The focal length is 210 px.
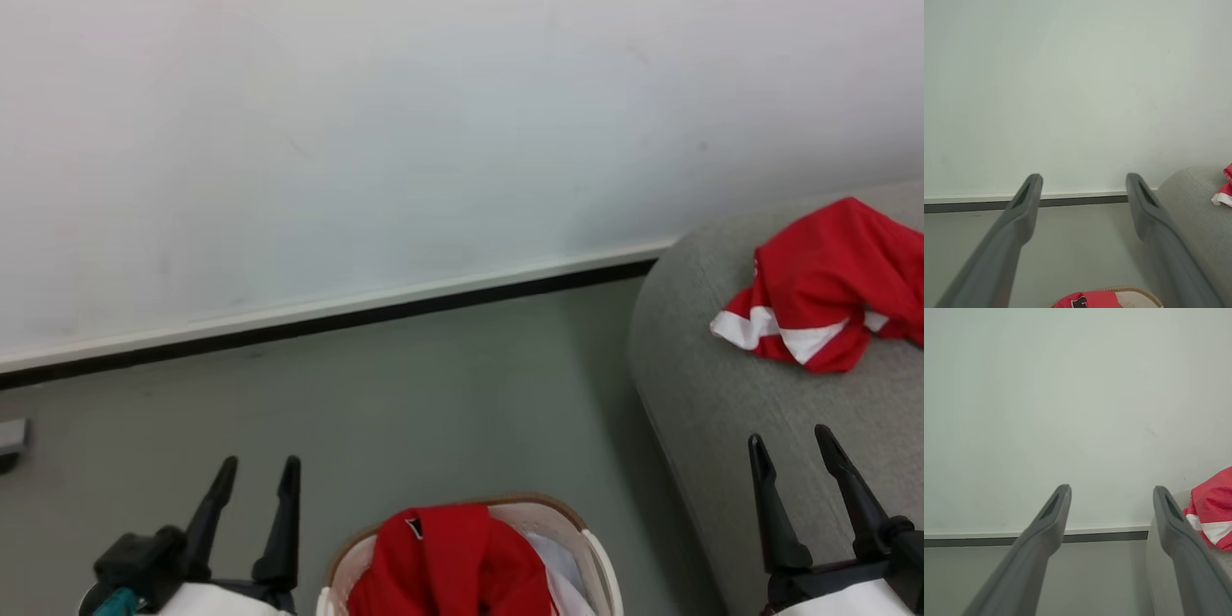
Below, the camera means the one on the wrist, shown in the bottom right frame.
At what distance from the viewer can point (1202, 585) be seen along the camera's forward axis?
0.053 m

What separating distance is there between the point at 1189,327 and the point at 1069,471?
535mm

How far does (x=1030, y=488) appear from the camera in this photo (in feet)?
2.500

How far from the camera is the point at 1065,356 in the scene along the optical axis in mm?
603

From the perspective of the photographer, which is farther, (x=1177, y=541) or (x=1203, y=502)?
(x=1203, y=502)

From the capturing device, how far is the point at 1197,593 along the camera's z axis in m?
0.052

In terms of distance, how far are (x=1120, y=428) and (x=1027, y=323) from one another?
36.7cm

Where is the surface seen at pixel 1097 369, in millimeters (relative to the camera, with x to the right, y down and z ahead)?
(55, -256, 598)

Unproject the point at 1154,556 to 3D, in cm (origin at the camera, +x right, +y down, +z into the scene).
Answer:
(17.0, 21.5, 44.0)

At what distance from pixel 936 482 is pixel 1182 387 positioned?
2.827 feet

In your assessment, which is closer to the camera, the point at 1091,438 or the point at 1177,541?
the point at 1177,541

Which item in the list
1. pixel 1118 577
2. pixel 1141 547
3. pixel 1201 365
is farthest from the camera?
pixel 1141 547

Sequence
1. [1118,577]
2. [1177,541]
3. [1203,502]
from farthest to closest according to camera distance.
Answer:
1. [1118,577]
2. [1203,502]
3. [1177,541]

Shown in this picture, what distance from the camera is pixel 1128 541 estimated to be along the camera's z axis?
2.538 ft

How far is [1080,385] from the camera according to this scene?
0.621m

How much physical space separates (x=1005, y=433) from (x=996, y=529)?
1.247ft

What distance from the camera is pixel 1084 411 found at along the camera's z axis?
2.110 feet

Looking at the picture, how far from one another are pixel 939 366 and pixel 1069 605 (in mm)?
770

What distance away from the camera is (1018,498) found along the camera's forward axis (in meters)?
0.782

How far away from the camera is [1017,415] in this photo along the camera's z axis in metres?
0.679

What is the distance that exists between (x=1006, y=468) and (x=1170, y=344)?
620 millimetres

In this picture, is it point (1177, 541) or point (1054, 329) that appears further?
point (1054, 329)

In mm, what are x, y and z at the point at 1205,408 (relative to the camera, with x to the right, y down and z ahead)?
(378, -163, 581)
